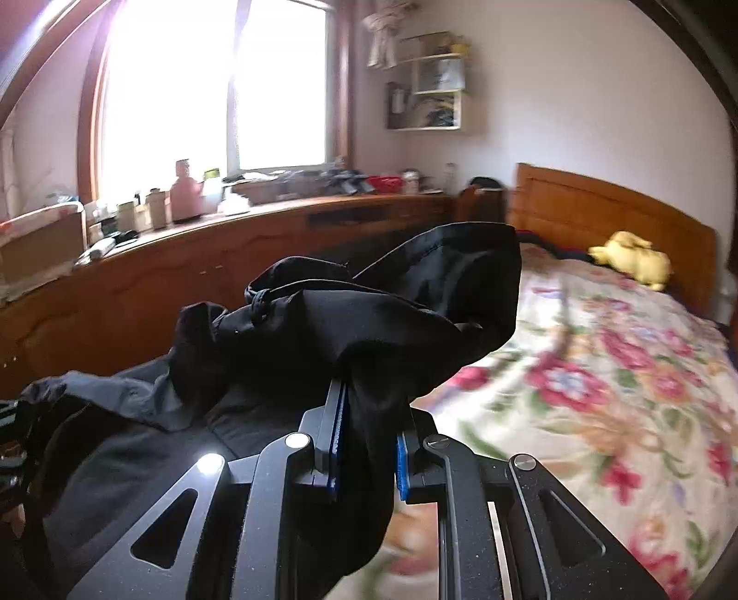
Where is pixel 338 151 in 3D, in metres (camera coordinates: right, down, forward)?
(-0.179, -0.968, 1.505)

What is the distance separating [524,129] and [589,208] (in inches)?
23.05

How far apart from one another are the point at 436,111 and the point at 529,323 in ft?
4.54

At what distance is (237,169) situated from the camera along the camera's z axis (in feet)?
3.93

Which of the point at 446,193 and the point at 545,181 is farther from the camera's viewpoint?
the point at 446,193

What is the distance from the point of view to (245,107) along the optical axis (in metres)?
1.09

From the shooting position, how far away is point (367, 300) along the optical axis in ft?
0.35

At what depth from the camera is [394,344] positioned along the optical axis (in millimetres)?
96

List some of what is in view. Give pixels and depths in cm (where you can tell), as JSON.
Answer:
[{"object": "long wooden cabinet", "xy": [231, 259], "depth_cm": 82.3}, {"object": "floral cover", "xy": [600, 393], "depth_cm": 44.2}, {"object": "coat", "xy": [351, 323]}, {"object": "wooden headboard", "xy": [600, 208], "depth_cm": 104.6}, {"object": "yellow soft toy", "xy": [632, 261]}]

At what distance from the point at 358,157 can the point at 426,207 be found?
1.805 ft

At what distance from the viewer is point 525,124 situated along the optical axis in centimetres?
118.6

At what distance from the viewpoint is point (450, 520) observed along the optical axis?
4.5cm

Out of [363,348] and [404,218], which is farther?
[404,218]

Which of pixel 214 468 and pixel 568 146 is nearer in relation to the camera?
pixel 214 468

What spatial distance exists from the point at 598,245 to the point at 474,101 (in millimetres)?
1116

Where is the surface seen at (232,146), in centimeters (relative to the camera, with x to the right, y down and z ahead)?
(-68.3, -83.7, 113.2)

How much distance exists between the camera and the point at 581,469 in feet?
0.96

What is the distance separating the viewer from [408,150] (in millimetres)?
1715
